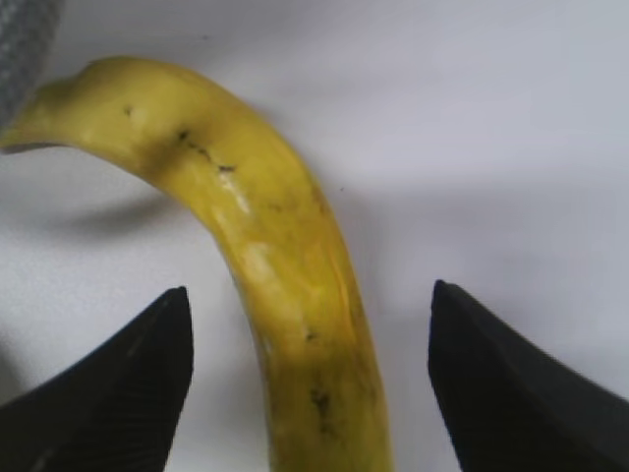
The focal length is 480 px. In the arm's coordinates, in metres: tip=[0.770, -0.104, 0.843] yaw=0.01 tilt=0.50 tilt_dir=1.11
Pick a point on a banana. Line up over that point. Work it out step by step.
Banana: pixel (296, 296)
Going straight down, the gripper lands at: (306, 315)
Gap right in the picture: about -0.003 m
Gap up in the picture: about 0.004 m
Picture right, in the arm's axes = (cos(yaw), sin(yaw)) = (cos(0.01), sin(0.01)) = (1.000, 0.010)
Picture up, in the arm's axes = (-sin(yaw), cos(yaw)) = (-0.010, 1.000)
Move = gap right * picture right + gap up * picture up = -0.003 * (1.000, 0.010) + 0.004 * (-0.010, 1.000) = (-0.003, 0.004) m
Target = tip + move = (0.770, -0.104) + (-0.003, 0.004) = (0.767, -0.100) m
Length of the move = sqrt((-0.003)^2 + 0.004^2) = 0.005 m
Lined up already (within 0.02 m)? 0.005 < 0.02, so yes
